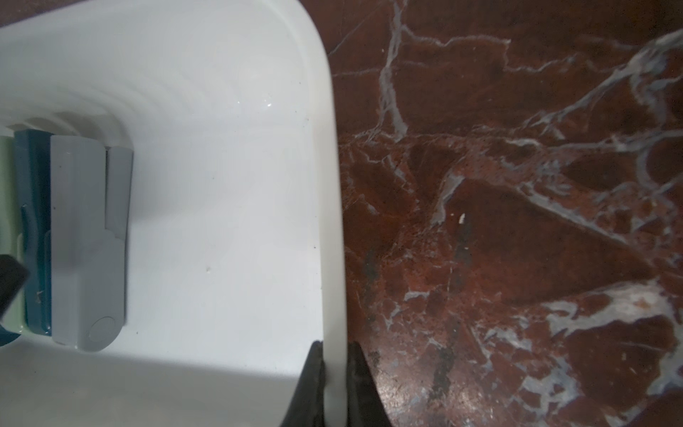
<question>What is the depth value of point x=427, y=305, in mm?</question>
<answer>141 mm.</answer>
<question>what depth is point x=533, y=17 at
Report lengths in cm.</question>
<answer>12.7 cm.</answer>
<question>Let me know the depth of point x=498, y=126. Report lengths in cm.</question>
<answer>13.1 cm.</answer>
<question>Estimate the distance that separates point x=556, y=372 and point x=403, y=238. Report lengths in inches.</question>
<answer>4.0 in.</answer>
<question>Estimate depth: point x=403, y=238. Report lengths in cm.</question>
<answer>14.4 cm.</answer>
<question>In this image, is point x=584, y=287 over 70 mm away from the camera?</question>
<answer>Yes.</answer>
